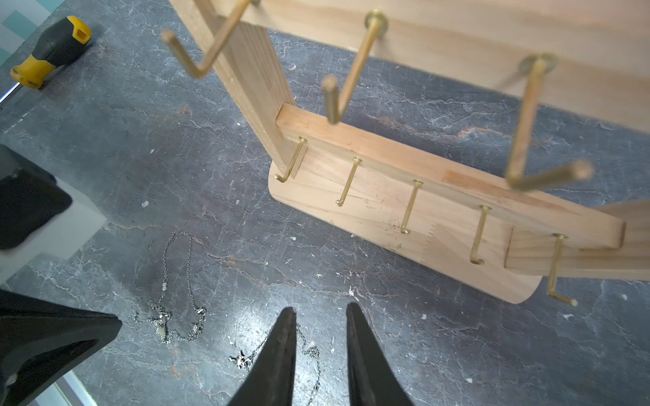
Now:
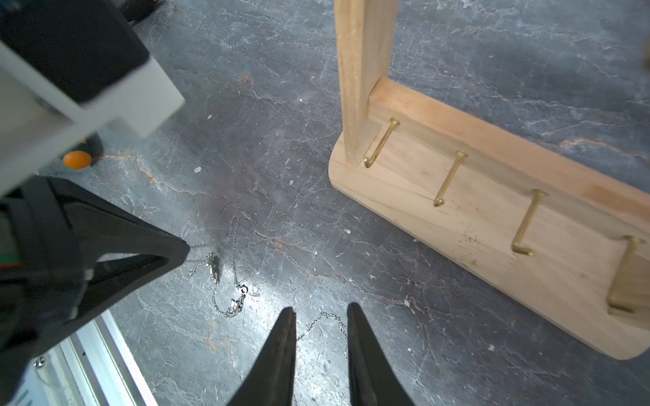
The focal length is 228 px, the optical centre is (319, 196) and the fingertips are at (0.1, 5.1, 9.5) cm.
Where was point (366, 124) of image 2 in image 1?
[285, 143]
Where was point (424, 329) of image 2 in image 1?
[368, 313]
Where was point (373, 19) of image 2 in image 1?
[247, 67]
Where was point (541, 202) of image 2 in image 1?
[421, 189]
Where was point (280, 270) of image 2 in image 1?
[235, 285]
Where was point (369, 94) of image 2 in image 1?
[275, 120]
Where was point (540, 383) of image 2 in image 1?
[465, 337]
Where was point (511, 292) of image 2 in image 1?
[432, 265]
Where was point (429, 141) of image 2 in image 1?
[333, 152]
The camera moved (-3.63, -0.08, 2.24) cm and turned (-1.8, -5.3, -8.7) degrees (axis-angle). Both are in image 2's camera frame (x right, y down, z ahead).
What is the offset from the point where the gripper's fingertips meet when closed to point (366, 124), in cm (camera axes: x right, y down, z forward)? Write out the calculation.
Same point in image 1: (285, 143)
Lens distortion: small
Without the rotation = (285, 143) rotated by (1.8, 5.3, 8.7) degrees = (315, 133)
Shift in x = 315 − 366 = -51 px
Pixels from centre = 315 − 319 = -4 px
Depth = (focal length × move right − pixels from centre × move ahead) / shift = (228 × (-3.63) − (-4) × 2.24) / (-51) = (-827.64 − (-8.96)) / (-51) = -818.68 / (-51) = 16.1 cm
Right of the camera ≈ 3.3 cm
Down from the camera ≈ -4.8 cm
Offset = (right, down, depth) − fingertips = (3.3, -4.8, 16.1) − (0.1, 5.1, 9.5) = (3.2, -9.9, 6.6) cm
Between the fingers? no
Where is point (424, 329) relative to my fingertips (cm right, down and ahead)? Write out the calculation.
Same point in image 1: (368, 313)
Lens distortion: small
Without the rotation = (368, 313) rotated by (1.8, 5.3, 8.7) degrees = (371, 314)
Shift in x = 371 − 424 = -53 px
Pixels from centre = 371 − 319 = 52 px
Depth = (focal length × move right − pixels from centre × move ahead) / shift = (228 × (-3.63) − 52 × 2.24) / (-53) = (-827.64 − 116.48) / (-53) = -944.12 / (-53) = 17.8 cm
Right of the camera ≈ 8.2 cm
Down from the camera ≈ 9.7 cm
Offset = (right, down, depth) − fingertips = (8.2, 9.7, 17.8) − (0.1, 5.1, 9.5) = (8.1, 4.6, 8.3) cm
Between the fingers? no
